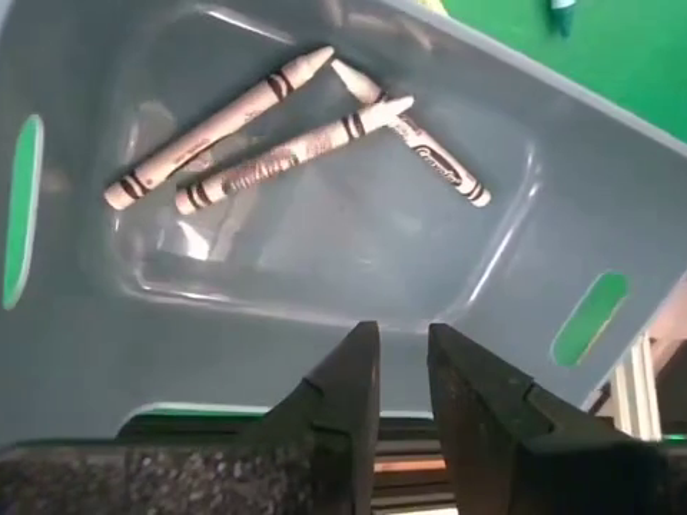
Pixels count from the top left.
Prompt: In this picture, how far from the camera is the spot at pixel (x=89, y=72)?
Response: Depth: 13.4 centimeters.

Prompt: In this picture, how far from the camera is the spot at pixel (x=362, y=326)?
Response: Depth: 10.4 centimeters.

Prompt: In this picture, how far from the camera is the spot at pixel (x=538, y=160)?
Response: Depth: 20.1 centimeters.

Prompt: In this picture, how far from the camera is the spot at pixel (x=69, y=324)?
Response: Depth: 15.3 centimeters.

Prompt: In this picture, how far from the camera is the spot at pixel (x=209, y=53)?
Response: Depth: 15.4 centimeters.

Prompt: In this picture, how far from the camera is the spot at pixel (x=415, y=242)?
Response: Depth: 21.3 centimeters.

